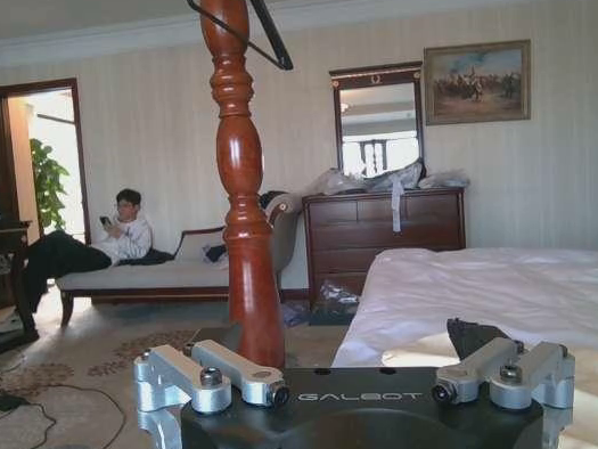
- the point at x=104, y=389 camera distance: 2.2 m
- depth to the point at x=52, y=342: 3.1 m
- measured depth of the point at x=510, y=235: 3.5 m
- depth separation the point at x=125, y=423 to the point at x=66, y=182: 2.7 m
- the point at x=64, y=275 → the point at x=52, y=342 length: 0.6 m
- the point at x=66, y=182 ↔ the point at x=510, y=235 distance: 4.2 m
